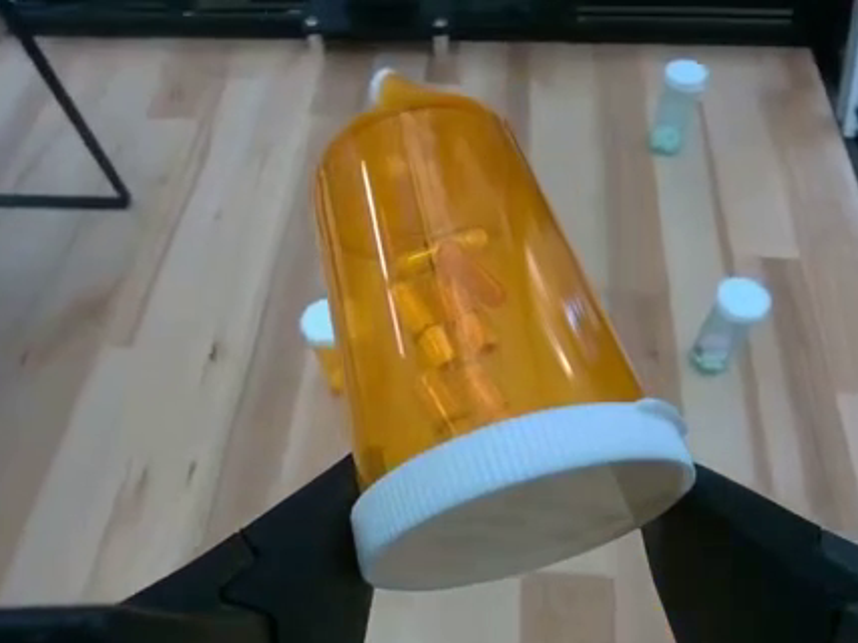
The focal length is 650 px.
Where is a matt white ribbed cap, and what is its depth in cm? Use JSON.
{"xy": [525, 489], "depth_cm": 7.4}
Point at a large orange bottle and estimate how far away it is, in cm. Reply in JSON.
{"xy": [471, 330], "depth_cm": 8.5}
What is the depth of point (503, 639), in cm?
31.0
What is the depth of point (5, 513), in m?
0.349
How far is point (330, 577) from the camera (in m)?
0.078
